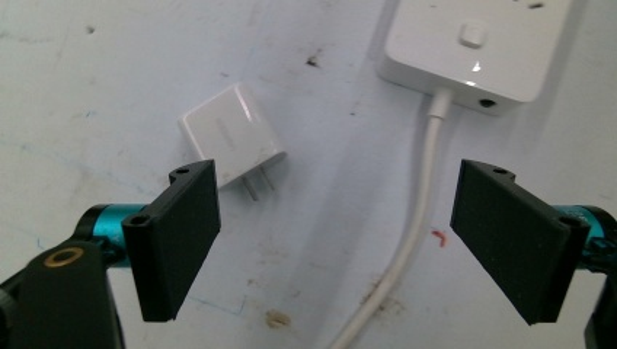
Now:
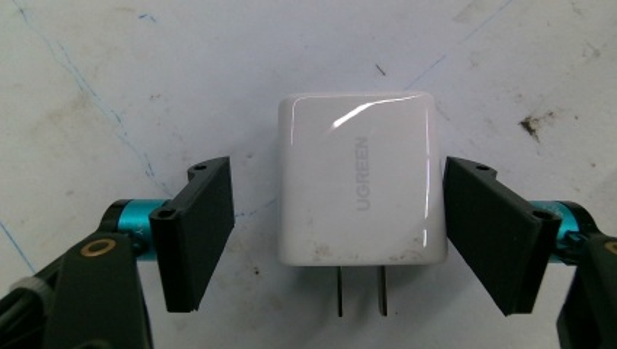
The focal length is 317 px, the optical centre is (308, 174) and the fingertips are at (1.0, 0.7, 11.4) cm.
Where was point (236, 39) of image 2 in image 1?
[143, 100]
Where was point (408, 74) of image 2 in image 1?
[239, 69]
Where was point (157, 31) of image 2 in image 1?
[100, 118]
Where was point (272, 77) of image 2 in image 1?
[172, 109]
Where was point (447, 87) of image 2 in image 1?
[262, 65]
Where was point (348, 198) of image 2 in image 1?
[225, 149]
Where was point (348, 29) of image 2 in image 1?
[197, 61]
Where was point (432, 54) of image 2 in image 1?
[246, 51]
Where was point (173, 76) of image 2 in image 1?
[123, 136]
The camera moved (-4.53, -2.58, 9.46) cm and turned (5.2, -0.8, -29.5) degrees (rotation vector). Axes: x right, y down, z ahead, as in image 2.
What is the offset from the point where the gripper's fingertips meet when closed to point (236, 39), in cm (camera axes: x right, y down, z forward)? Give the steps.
In image 1: (143, 100)
Lens distortion: small
Corrected for the turn = (143, 100) rotated by (-5.2, 0.8, 29.5) degrees = (201, 61)
Disparity in x = 201 − 236 = -35 px
Pixels from centre = 201 − 308 = -107 px
Depth = (focal length × move right − pixels from centre × move ahead) / disparity = (317 × (-4.53) − (-107) × 9.46) / (-35) = (-1436.01 − (-1012.22)) / (-35) = -423.79 / (-35) = 12.1 cm
Right of the camera = (x − centre x) × depth / focal length = (236 − 308) × 12.1 / 317 = -2.7 cm
Down from the camera = (y − centre y) × depth / focal length = (39 − 174) × 12.1 / 317 = -5.2 cm
Offset = (right, down, depth) − fingertips = (-2.7, -5.2, 12.1) − (1.0, 0.7, 11.4) = (-3.7, -5.9, 0.7) cm
If I closed now, would that point be between the fingertips? no
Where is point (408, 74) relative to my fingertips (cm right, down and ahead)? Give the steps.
In image 1: (239, 69)
Lens distortion: small
Corrected for the turn = (239, 69) rotated by (-5.2, 0.8, 29.5) degrees = (297, 81)
Disparity in x = 297 − 408 = -111 px
Pixels from centre = 297 − 308 = -11 px
Depth = (focal length × move right − pixels from centre × move ahead) / disparity = (317 × (-4.53) − (-11) × 9.46) / (-111) = (-1436.01 − (-104.06)) / (-111) = -1331.95 / (-111) = 12.0 cm
Right of the camera = (x − centre x) × depth / focal length = (408 − 308) × 12.0 / 317 = 3.8 cm
Down from the camera = (y − centre y) × depth / focal length = (74 − 174) × 12.0 / 317 = -3.8 cm
Offset = (right, down, depth) − fingertips = (3.8, -3.8, 12.0) − (1.0, 0.7, 11.4) = (2.8, -4.5, 0.6) cm
If I closed now, would that point be between the fingertips? no
